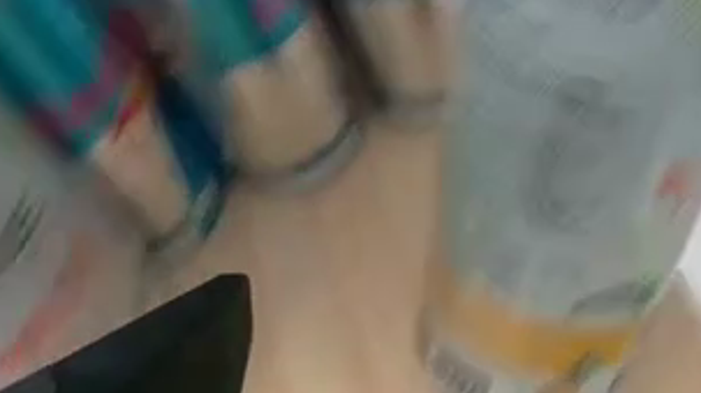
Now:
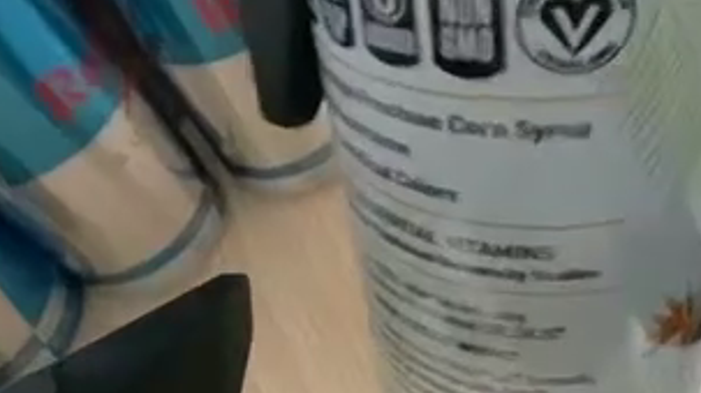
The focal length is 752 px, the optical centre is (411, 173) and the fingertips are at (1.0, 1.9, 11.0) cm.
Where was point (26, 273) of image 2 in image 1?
[195, 157]
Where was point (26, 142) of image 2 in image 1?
[228, 39]
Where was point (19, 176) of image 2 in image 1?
[215, 68]
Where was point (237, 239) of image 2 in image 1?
[367, 162]
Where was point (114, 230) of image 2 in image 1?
[273, 131]
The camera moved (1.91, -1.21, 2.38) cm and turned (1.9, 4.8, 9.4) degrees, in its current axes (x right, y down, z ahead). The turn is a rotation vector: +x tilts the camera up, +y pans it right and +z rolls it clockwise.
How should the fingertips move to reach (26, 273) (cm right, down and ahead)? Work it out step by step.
Match in image 1: (195, 157)
Lens distortion: small
Corrected for the turn = (195, 157) rotated by (-1.9, -4.8, -9.4) degrees = (127, 224)
Shift in x = 127 - 26 = 101 px
Pixels from centre = 127 - 411 = -284 px
Depth = (focal length × move right - pixels from centre × move ahead) / shift = (752 × 1.91 - (-284) × 2.38) / 101 = (1436.32 - (-675.92)) / 101 = 2112.24 / 101 = 20.9 cm
Right of the camera = (x - centre x) × depth / focal length = (26 - 411) × 20.9 / 752 = -10.7 cm
Down from the camera = (y - centre y) × depth / focal length = (273 - 173) × 20.9 / 752 = 2.8 cm
Offset = (right, down, depth) - fingertips = (-10.7, 2.8, 20.9) - (1.0, 1.9, 11.0) = (-11.7, 0.9, 9.9) cm
Would closing now pinch that exact spot? no
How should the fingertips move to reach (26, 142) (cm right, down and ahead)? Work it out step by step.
Match in image 1: (228, 39)
Lens distortion: small
Corrected for the turn = (228, 39) rotated by (-1.9, -4.8, -9.4) degrees = (143, 99)
Shift in x = 143 - 26 = 117 px
Pixels from centre = 143 - 411 = -268 px
Depth = (focal length × move right - pixels from centre × move ahead) / shift = (752 × 1.91 - (-268) × 2.38) / 117 = (1436.32 - (-637.84)) / 117 = 2074.16 / 117 = 17.7 cm
Right of the camera = (x - centre x) × depth / focal length = (26 - 411) × 17.7 / 752 = -9.1 cm
Down from the camera = (y - centre y) × depth / focal length = (142 - 173) × 17.7 / 752 = -0.7 cm
Offset = (right, down, depth) - fingertips = (-9.1, -0.7, 17.7) - (1.0, 1.9, 11.0) = (-10.1, -2.6, 6.7) cm
Would closing now pinch that exact spot? no
